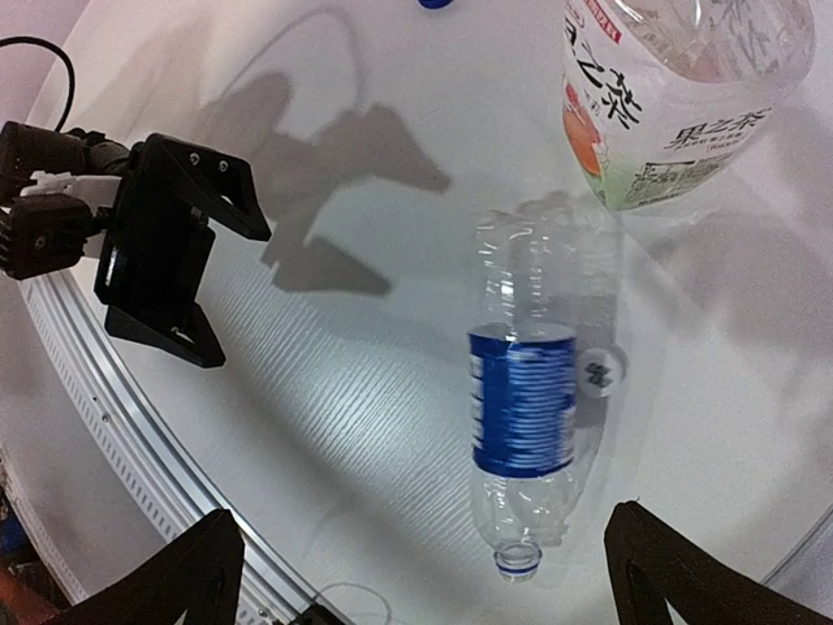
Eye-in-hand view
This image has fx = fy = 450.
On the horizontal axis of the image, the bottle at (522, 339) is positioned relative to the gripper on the right.
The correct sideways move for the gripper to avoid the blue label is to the left.
